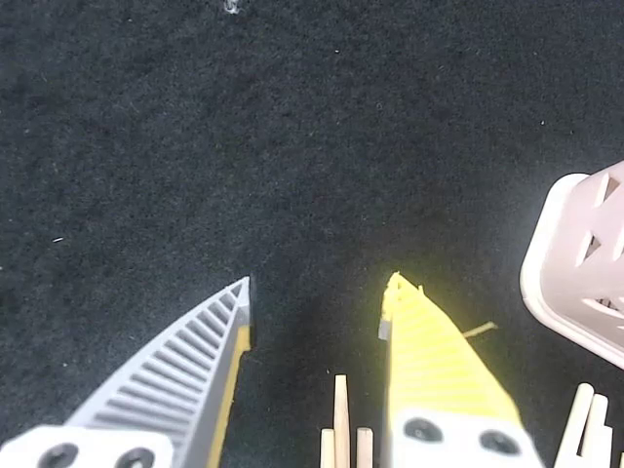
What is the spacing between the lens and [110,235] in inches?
6.43

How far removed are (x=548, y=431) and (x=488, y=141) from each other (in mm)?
123

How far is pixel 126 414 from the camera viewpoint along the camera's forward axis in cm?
7.4

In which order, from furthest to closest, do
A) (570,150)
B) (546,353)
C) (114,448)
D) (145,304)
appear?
(570,150), (546,353), (145,304), (114,448)

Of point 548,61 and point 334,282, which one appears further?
point 548,61

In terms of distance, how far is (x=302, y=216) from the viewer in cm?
17.8

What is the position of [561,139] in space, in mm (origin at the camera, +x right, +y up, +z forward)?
(122, 42, 209)

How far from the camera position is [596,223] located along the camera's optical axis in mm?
165

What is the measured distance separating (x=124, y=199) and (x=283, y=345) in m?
0.081

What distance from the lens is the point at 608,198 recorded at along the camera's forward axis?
0.536 ft

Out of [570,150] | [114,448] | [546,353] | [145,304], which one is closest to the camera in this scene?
[114,448]

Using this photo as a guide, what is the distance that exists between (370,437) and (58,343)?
113 millimetres

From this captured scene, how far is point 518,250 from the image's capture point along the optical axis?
0.191m

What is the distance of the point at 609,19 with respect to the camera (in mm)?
236

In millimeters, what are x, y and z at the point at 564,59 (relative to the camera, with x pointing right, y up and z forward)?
(131, 84, 222)

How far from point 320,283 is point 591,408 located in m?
0.123

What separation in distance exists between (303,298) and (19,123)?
12.6 centimetres

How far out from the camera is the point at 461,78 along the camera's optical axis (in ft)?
0.685

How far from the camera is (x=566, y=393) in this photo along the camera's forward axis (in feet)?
0.589

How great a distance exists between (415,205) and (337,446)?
0.324 feet

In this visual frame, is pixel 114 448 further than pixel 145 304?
No

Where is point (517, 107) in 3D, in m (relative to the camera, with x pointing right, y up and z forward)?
(0.102, 0.057, 0.210)

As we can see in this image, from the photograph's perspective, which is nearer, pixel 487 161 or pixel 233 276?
pixel 233 276
